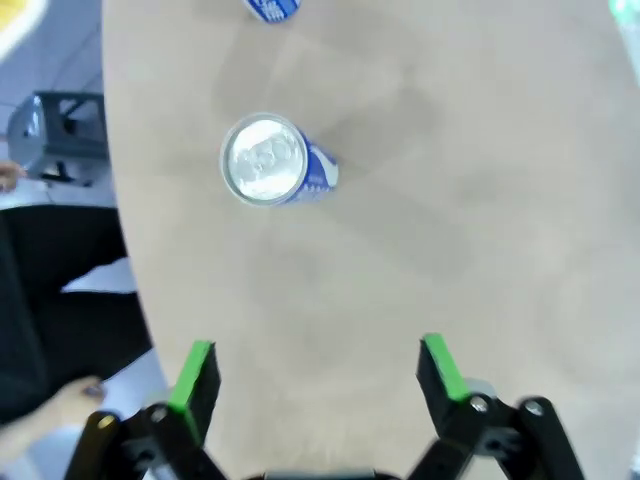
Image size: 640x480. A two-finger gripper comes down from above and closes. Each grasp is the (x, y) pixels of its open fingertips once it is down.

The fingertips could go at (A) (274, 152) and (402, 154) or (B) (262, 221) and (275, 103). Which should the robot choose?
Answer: B

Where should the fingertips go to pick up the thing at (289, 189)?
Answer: [[262, 218], [295, 108]]

